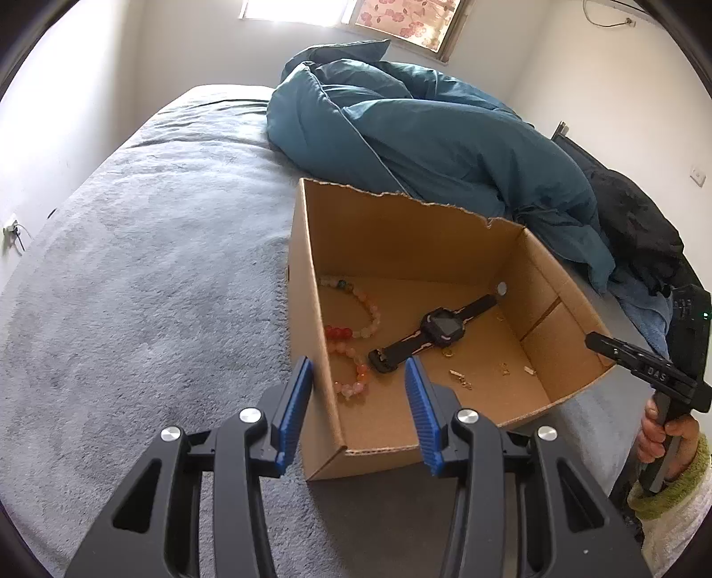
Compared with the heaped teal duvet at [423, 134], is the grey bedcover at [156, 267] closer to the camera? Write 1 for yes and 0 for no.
1
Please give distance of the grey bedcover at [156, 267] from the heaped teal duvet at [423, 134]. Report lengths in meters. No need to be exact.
Roughly 0.48 m in a straight line.
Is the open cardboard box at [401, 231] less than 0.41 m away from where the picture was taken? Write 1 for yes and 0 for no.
1
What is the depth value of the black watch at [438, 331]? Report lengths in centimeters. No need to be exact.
28 cm or so.
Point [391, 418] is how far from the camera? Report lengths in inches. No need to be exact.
Around 8 in.
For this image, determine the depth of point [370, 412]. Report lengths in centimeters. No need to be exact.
Depth: 21 cm.
